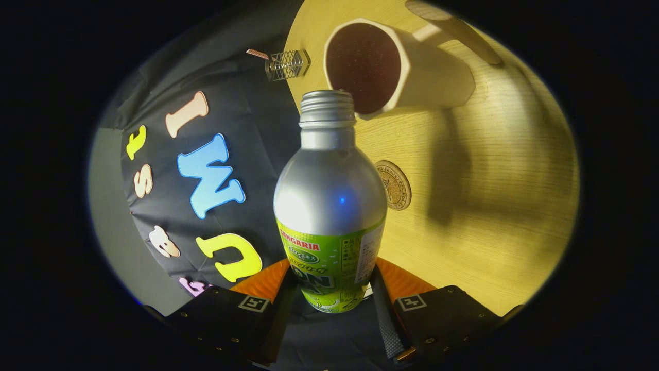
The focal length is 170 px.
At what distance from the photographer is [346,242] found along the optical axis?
0.08 metres

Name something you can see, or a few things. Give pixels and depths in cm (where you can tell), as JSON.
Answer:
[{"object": "round brown coaster", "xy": [397, 185], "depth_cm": 24.6}, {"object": "bottle", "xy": [329, 206], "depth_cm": 7.1}, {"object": "white cup", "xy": [432, 77]}, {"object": "wooden table", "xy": [493, 206]}]

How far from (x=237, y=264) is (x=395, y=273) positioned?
0.76m

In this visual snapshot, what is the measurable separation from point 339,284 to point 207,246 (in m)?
0.78

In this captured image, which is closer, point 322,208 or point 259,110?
point 322,208

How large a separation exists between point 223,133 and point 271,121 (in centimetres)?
21.9

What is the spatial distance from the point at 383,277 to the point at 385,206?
0.07 meters

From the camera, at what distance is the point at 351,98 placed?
0.252ft

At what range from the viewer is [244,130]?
1.885 feet

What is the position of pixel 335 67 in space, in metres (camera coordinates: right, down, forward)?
(0.001, -0.110, 0.098)

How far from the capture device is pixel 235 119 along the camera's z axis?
0.55 metres

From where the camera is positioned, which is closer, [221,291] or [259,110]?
[221,291]

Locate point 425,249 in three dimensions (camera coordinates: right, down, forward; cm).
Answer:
(15.7, 12.0, 23.5)

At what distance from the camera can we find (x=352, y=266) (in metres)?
0.09

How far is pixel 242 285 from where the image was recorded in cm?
8.0

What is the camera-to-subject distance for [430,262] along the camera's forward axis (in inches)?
9.02

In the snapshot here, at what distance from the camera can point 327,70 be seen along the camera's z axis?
0.10 metres

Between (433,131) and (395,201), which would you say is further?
(395,201)
